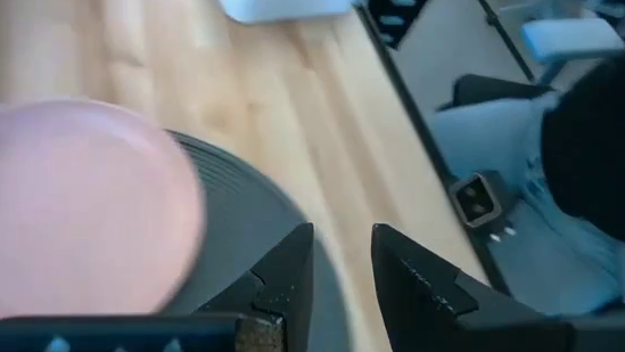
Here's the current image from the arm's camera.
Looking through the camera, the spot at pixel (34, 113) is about 29 cm away.
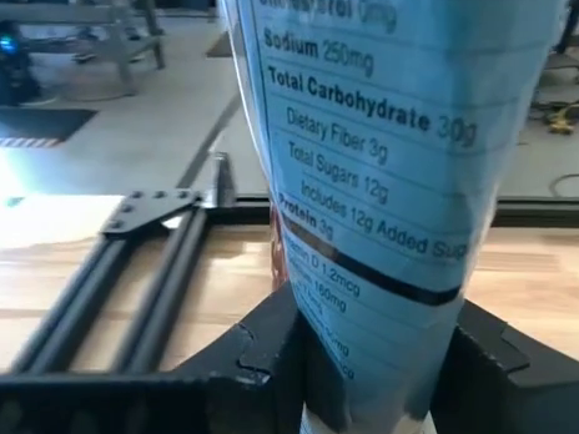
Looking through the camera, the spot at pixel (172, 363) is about 26 cm away.
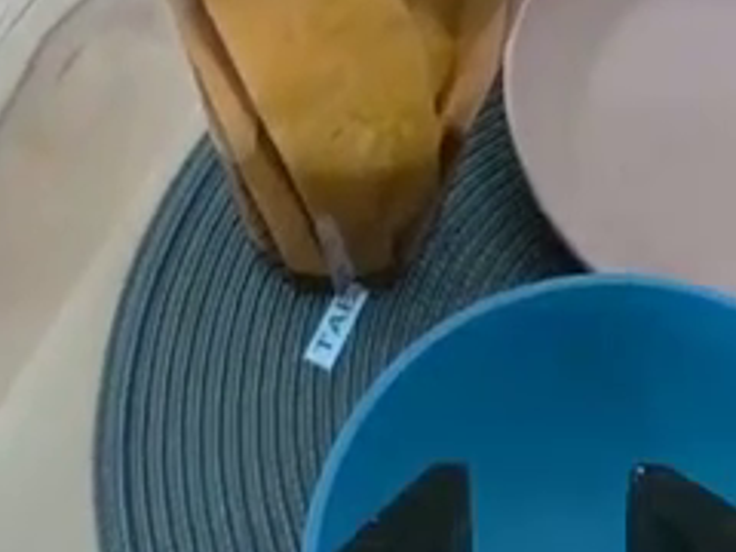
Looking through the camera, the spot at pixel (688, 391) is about 25 cm away.
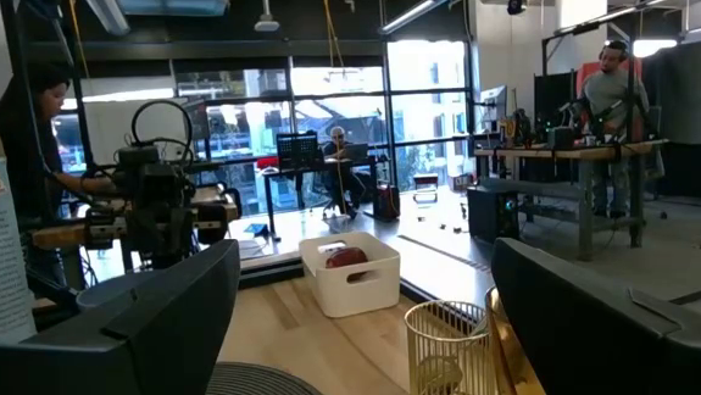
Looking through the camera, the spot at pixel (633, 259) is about 313 cm away.
